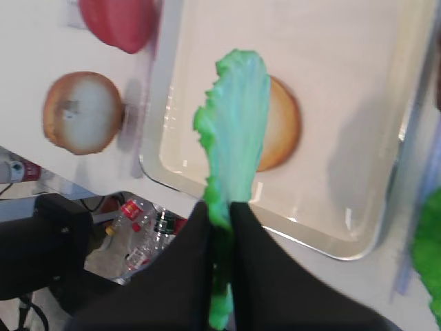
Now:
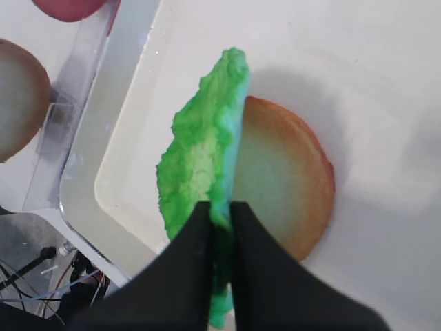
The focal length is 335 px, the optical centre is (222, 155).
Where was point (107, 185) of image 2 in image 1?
[169, 153]
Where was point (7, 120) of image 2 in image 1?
[102, 122]
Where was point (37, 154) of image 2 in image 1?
[118, 149]
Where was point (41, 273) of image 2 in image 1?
hidden
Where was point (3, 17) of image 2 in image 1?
[79, 68]
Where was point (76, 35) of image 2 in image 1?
[132, 66]
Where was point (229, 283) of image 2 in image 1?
on the gripper
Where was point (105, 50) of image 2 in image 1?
[155, 66]
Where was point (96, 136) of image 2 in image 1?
[157, 121]
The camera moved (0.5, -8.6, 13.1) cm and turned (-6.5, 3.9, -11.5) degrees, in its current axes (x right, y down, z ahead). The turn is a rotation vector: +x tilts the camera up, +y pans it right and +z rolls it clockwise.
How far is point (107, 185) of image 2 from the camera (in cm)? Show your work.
In image 1: (169, 153)
Lens distortion: small
Corrected for the turn = (169, 153) rotated by (6.5, -3.9, 11.5) degrees = (150, 102)
Parallax in y = 102 - 185 = -83 px
Pixels from centre = 102 - 155 = -53 px
Depth = (focal length * move down - pixels from centre * move ahead) / parallax = (335 * (-8.6) - (-53) * 13.1) / (-83) = (-2881 - (-694.3)) / (-83) = -2186.7 / (-83) = 26.3 cm
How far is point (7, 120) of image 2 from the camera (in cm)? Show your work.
In image 1: (102, 122)
Lens distortion: small
Corrected for the turn = (102, 122) rotated by (6.5, -3.9, 11.5) degrees = (86, 55)
Parallax in x = 86 - 7 = 79 px
Pixels from centre = 86 - 222 = -136 px
Depth = (focal length * move right - pixels from centre * move ahead) / parallax = (335 * 0.5 - (-136) * 13.1) / 79 = (167.5 - (-1781.6)) / 79 = 1949.1 / 79 = 24.7 cm
